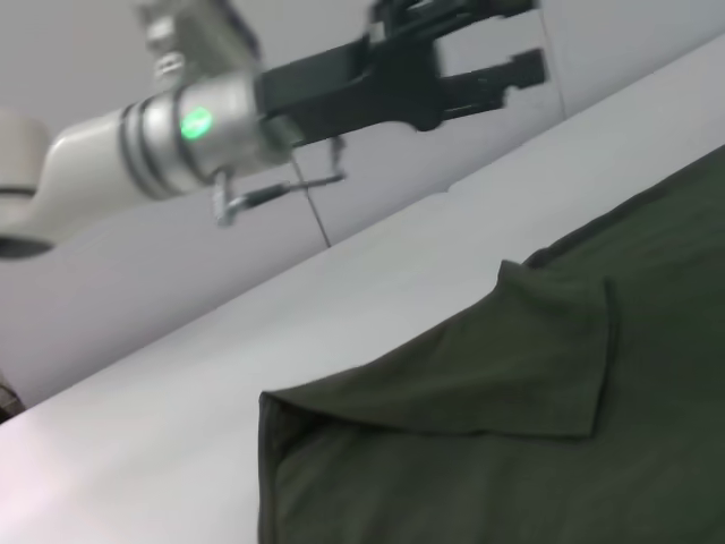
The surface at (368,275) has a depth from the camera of 732 mm.
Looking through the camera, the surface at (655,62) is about 1021 mm away.
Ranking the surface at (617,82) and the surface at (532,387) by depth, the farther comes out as the surface at (617,82).
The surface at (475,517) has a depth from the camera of 364 mm.
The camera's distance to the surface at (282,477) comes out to 458 mm.
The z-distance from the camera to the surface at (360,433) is 470 mm.
